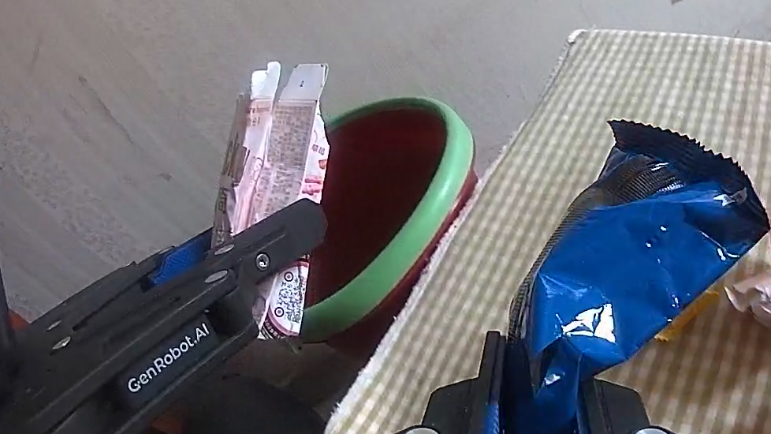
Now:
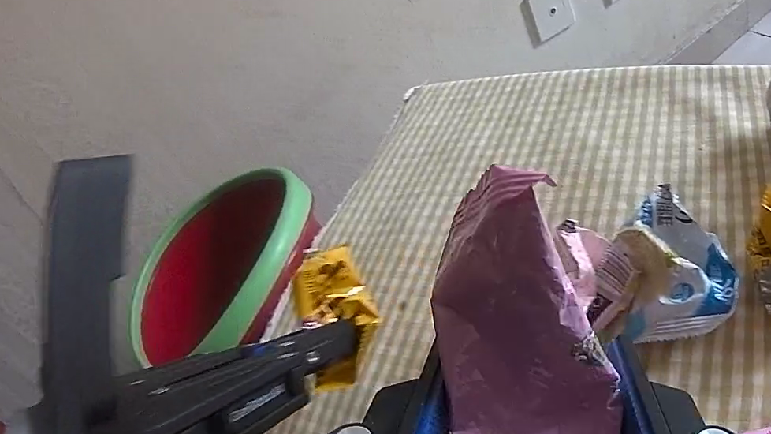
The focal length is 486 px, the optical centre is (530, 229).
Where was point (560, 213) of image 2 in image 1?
[767, 192]
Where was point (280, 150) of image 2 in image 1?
[413, 74]
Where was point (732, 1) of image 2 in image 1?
out of view
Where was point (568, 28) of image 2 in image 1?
out of view
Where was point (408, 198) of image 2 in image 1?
[592, 150]
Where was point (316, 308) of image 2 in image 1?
hidden
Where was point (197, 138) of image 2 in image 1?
[319, 58]
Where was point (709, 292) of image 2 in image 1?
out of view
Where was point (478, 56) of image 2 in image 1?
[619, 4]
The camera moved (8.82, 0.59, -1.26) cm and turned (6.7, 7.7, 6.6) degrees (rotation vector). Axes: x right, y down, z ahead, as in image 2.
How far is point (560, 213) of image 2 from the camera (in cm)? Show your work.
Same point in image 1: (767, 192)
Lens distortion: too large to triangulate
Depth by eye ≈ 31.1 cm
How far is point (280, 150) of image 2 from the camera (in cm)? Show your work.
Same point in image 1: (413, 74)
Lens distortion: too large to triangulate
Depth by eye ≈ 59.8 cm
